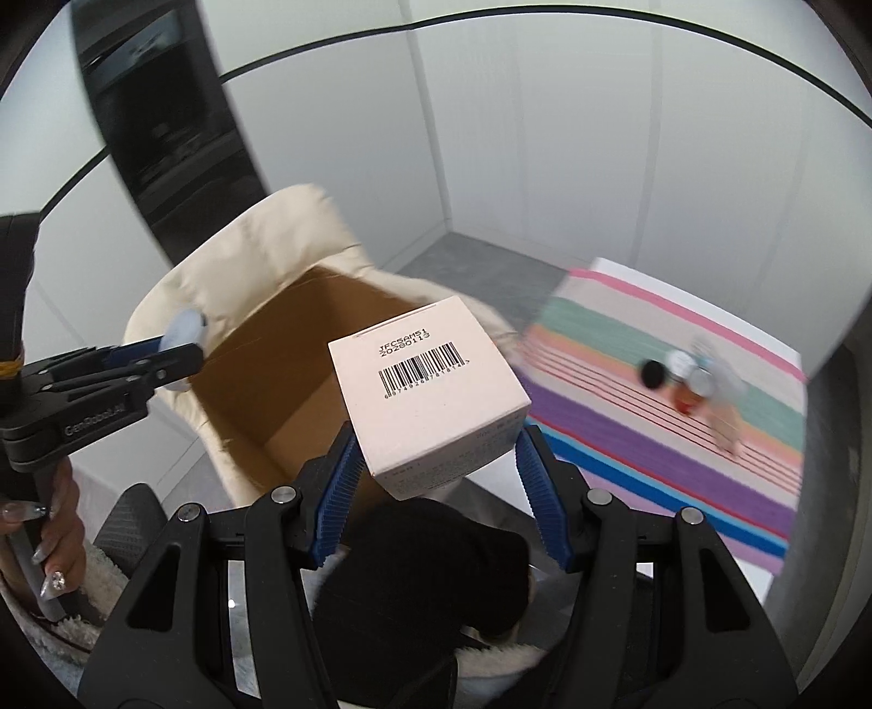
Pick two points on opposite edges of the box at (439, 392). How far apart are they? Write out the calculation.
Actual size: about 5.0 cm
Edge pixels: (354, 426), (509, 366)
Apparent size = sqrt((509 - 354)^2 + (426 - 366)^2) = 166 px
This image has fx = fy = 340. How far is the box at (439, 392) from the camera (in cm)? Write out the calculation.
Distance from the camera = focal length * actual size / apparent size = 340 * 5.0 / 166 = 10.2 cm
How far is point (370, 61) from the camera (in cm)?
85.5
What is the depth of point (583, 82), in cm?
70.7
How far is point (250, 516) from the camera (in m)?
0.061
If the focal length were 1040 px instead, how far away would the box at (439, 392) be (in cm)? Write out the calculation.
Distance from the camera = focal length * actual size / apparent size = 1040 * 5.0 / 166 = 31.3 cm
